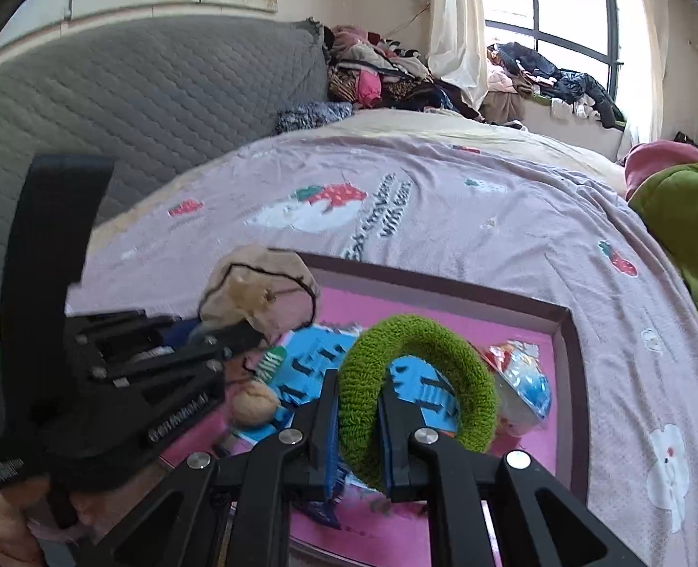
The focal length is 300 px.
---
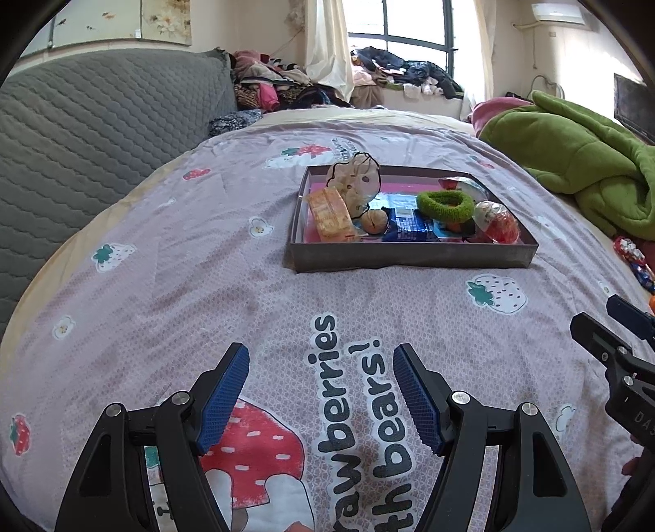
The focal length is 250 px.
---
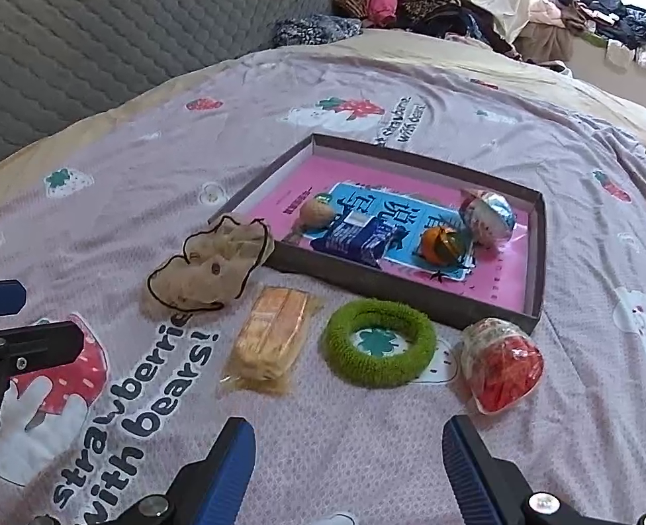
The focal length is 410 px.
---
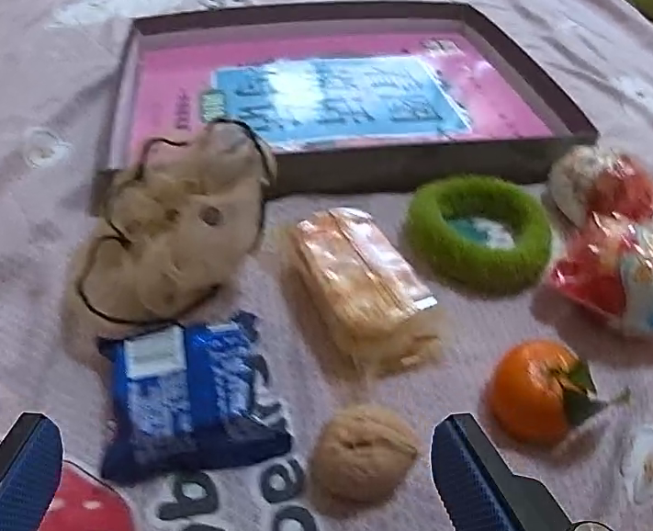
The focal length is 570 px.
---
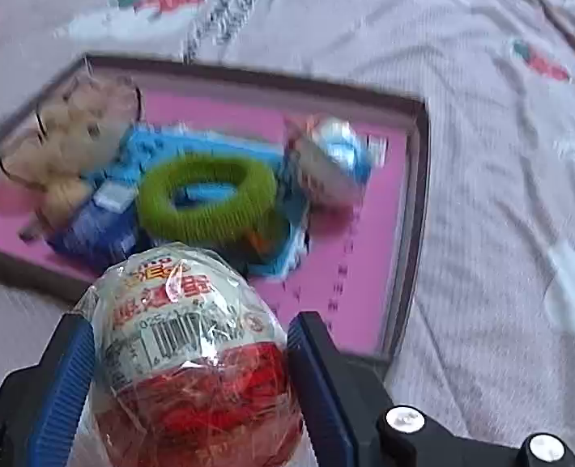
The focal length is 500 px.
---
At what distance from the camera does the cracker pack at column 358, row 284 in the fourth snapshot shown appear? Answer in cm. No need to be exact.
22 centimeters.
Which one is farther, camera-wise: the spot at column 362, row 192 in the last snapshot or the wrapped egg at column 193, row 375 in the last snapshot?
The spot at column 362, row 192 in the last snapshot.
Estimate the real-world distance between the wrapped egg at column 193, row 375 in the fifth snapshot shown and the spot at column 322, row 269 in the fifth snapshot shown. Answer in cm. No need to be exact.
18 centimeters.
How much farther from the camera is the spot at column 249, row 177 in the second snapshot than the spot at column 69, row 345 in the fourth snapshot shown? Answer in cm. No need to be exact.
21 centimeters.
